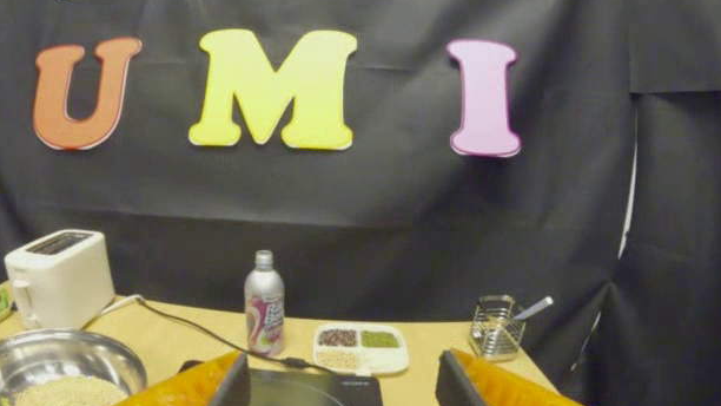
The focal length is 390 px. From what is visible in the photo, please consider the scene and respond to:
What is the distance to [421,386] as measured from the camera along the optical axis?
0.505m

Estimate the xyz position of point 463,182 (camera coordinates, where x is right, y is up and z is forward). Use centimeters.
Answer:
(23.0, 5.3, 82.8)

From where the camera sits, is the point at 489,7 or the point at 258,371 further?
the point at 489,7

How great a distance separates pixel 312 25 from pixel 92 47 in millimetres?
562

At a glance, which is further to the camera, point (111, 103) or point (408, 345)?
point (111, 103)

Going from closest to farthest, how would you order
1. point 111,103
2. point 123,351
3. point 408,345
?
point 123,351, point 408,345, point 111,103

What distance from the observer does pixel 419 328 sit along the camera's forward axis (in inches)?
27.67

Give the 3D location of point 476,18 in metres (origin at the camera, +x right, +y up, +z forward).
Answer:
(0.286, 0.506, 0.791)

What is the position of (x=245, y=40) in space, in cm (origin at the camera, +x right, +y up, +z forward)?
(-25.5, 41.9, 76.2)

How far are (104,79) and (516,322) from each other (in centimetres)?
104.2

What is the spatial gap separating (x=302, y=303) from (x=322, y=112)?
1.620ft

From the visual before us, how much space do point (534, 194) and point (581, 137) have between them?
0.695ft

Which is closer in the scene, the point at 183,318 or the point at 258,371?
the point at 258,371

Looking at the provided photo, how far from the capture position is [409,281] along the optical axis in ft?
2.819

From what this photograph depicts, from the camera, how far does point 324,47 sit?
2.601 feet

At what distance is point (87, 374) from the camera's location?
1.268 ft

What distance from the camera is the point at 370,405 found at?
409mm

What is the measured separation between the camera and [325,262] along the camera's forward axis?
83.6 centimetres

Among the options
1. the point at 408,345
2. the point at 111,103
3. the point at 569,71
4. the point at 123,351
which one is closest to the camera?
the point at 123,351

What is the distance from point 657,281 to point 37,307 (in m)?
1.281

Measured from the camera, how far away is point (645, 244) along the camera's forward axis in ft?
2.446

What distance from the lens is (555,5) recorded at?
0.759 m

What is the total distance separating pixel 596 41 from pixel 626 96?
180mm
